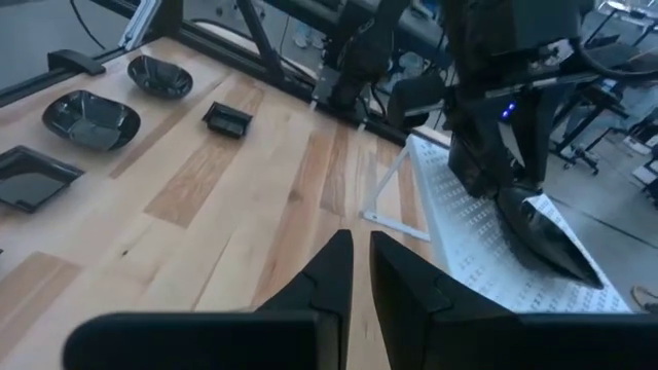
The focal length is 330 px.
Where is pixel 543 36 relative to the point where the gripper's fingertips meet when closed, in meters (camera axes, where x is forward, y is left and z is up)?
(0.115, -0.134, 0.120)

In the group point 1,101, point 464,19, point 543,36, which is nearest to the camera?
point 543,36

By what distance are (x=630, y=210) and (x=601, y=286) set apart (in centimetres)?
534.4

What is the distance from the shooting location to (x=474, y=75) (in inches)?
10.66

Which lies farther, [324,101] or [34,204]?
[324,101]

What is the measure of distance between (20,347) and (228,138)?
32.1 cm

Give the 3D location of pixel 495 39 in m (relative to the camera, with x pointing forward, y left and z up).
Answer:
(0.246, -0.123, 0.109)

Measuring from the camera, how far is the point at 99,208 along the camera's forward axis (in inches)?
12.44

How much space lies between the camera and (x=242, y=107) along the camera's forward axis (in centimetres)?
55.7

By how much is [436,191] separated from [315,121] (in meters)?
0.352

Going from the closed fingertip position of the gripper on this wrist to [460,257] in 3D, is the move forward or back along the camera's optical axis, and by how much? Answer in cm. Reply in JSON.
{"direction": "forward", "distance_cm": 15.7}

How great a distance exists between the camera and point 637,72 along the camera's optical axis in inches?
9.75

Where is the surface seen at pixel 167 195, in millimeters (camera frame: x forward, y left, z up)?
(360, 177, -10)

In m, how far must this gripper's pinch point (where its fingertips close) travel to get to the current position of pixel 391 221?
0.399

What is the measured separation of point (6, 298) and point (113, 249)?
0.240 feet

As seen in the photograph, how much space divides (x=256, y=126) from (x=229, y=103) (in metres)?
0.067

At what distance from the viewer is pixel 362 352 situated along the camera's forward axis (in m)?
0.324

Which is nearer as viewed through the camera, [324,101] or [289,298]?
[289,298]

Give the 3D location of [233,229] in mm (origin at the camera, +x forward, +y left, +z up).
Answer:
(366, 105, -48)

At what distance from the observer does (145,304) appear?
0.272m

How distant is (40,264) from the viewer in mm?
260

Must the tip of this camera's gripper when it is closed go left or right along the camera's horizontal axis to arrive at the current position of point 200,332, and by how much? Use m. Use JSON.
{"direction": "left", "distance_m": 0.024}

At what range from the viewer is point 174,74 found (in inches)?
19.89

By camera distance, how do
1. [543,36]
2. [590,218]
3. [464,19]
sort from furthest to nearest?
[590,218] → [464,19] → [543,36]

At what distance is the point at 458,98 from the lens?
0.269m

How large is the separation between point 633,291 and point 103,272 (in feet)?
11.969

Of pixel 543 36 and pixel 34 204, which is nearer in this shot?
pixel 543 36
